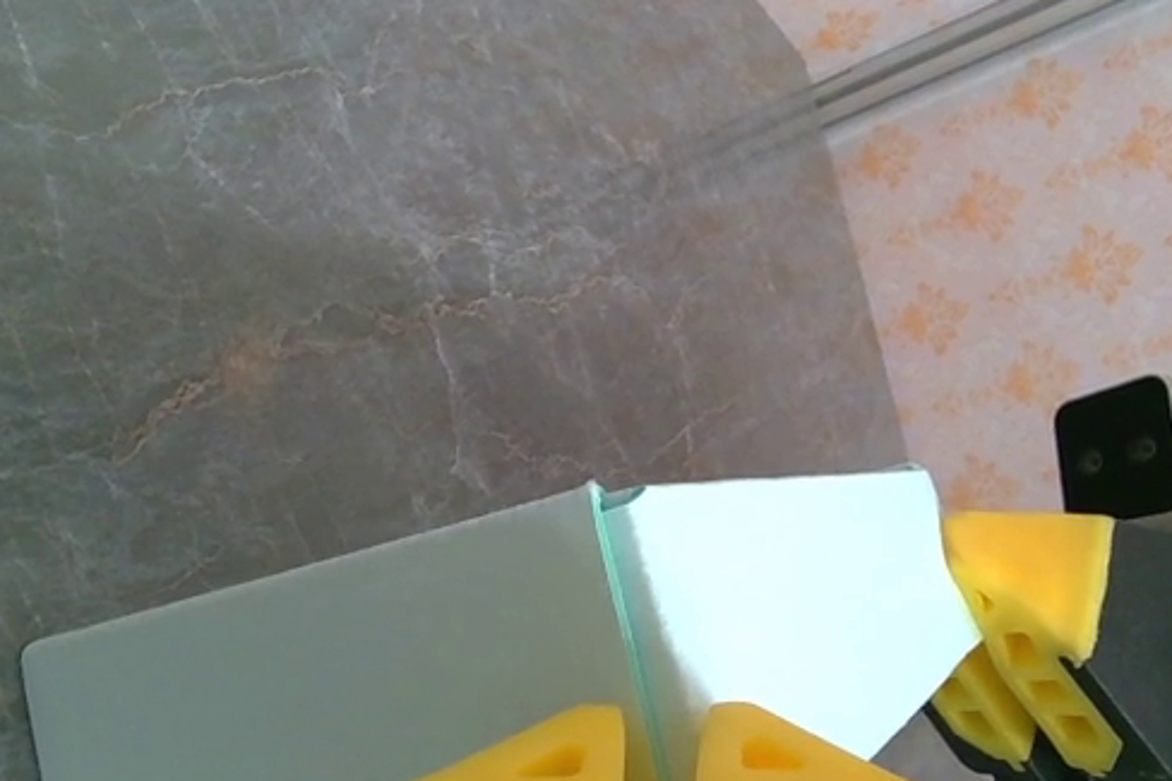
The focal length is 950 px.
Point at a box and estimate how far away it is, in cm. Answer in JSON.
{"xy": [366, 674], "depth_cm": 11.0}
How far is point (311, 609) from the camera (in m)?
0.11
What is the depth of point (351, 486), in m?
0.20
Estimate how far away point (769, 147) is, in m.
0.58
